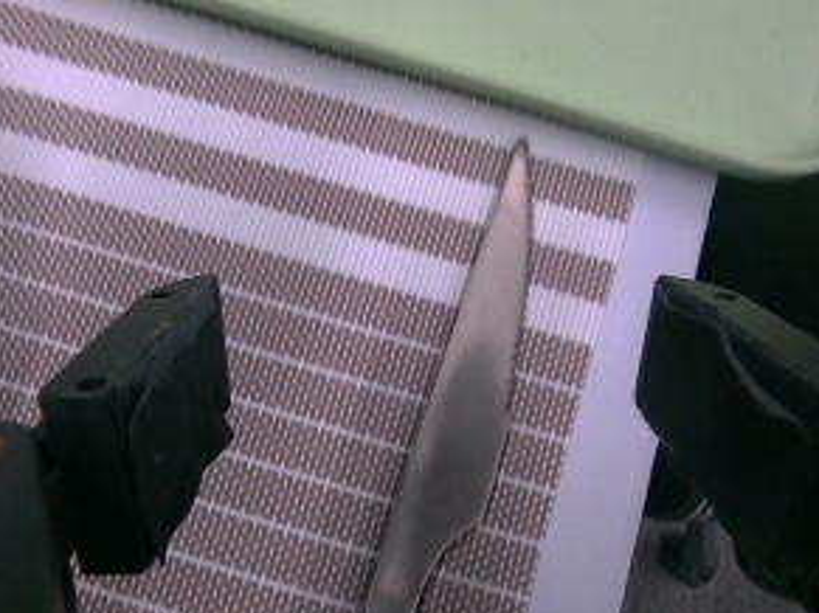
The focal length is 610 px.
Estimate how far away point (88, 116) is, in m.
0.16
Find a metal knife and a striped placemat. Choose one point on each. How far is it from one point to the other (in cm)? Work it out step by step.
Metal knife: pixel (465, 409), depth ≈ 15.0 cm
Striped placemat: pixel (218, 212), depth ≈ 15.8 cm
Gap in the image plane ≈ 8.0 cm
Depth gap = 15.8 - 15.0 = 0.8 cm
Distance = √(gap in the image plane² + depth gap²) = √(8.0² + 0.8²) = 8.0 cm
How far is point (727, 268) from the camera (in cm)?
18.8
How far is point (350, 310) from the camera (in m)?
0.15
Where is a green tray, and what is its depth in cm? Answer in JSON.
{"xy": [581, 66], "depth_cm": 16.4}
